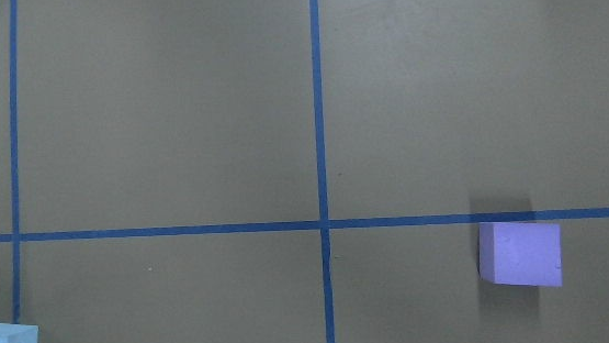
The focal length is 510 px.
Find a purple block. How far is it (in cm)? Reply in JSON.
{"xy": [519, 254], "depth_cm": 49.2}
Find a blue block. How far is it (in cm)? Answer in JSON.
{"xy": [17, 340], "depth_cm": 59.3}
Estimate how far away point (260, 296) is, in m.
0.59
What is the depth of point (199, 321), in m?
0.60
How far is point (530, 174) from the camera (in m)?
0.55
